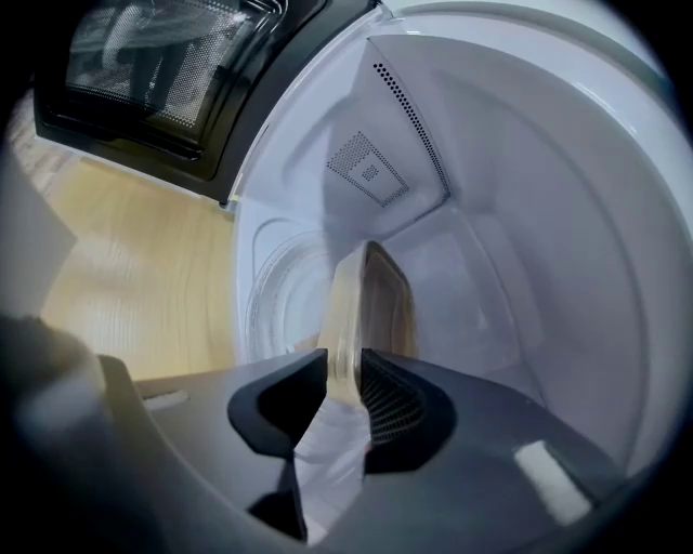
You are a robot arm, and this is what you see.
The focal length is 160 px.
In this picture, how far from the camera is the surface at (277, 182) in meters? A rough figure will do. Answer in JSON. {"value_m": 0.15}
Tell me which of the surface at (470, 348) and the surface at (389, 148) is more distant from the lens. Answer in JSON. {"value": "surface at (470, 348)"}
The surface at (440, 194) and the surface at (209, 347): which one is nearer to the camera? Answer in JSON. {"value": "surface at (209, 347)"}
